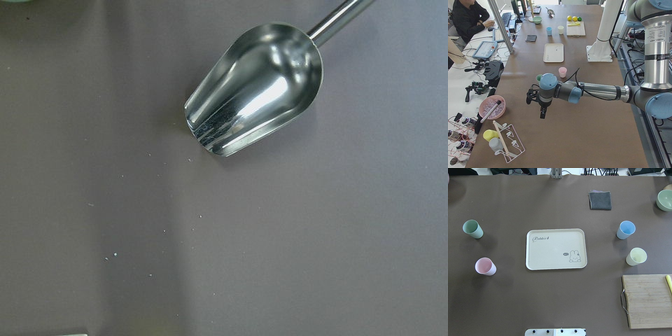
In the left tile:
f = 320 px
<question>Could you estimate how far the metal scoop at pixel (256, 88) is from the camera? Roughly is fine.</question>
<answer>The depth is 33cm.</answer>
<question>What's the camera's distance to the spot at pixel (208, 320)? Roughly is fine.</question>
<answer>Maybe 36cm.</answer>
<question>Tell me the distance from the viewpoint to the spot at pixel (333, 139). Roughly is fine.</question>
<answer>That's 35cm.</answer>
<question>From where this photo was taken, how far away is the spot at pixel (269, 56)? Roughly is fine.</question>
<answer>33cm or so.</answer>
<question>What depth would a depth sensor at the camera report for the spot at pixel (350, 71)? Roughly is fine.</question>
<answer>The spot at pixel (350, 71) sits about 35cm away.</answer>
